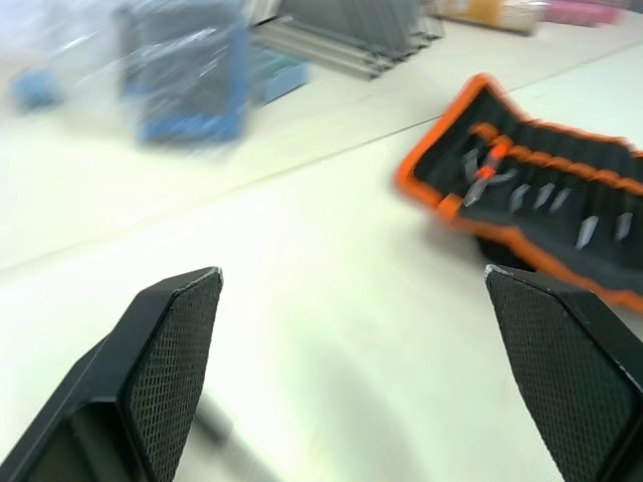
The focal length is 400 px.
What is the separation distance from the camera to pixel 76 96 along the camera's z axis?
321mm

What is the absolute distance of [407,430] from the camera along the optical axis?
15.6cm

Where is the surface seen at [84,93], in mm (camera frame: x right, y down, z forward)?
(-195, -120, 321)

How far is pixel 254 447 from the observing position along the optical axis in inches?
5.96

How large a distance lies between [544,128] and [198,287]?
33.7 cm

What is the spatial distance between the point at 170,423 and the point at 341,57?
46.9 cm

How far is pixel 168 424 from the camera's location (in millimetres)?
68

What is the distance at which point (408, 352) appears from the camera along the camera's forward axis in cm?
18.3

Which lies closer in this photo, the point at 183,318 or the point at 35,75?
the point at 183,318

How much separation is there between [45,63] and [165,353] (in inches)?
14.59

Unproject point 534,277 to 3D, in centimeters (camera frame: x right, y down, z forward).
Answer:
(4.8, 0.9, 8.9)

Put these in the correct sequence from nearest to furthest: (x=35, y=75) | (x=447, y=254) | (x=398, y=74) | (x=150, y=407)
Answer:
(x=150, y=407)
(x=447, y=254)
(x=35, y=75)
(x=398, y=74)

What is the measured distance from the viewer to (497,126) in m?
0.320

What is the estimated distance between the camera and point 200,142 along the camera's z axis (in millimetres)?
306

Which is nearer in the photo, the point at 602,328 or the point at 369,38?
the point at 602,328

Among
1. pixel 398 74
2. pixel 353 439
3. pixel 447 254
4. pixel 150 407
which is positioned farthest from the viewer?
pixel 398 74

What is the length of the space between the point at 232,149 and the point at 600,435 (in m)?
0.290

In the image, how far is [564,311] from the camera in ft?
0.233

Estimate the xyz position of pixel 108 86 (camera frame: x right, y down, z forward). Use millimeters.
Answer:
(-176, -126, 323)

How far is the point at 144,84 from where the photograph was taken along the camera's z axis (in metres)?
0.323

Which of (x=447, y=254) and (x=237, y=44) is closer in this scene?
(x=447, y=254)

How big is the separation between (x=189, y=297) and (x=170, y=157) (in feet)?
0.820

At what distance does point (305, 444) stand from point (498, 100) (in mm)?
313
